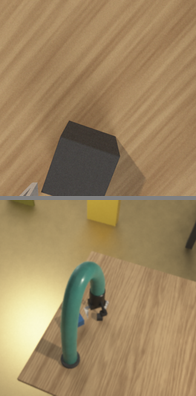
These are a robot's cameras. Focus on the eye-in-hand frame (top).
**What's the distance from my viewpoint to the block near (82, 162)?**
102 millimeters

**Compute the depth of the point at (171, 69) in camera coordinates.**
125 millimeters

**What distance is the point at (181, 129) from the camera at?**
131 millimeters

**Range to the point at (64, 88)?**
127 millimeters

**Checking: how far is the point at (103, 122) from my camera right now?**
130 millimeters

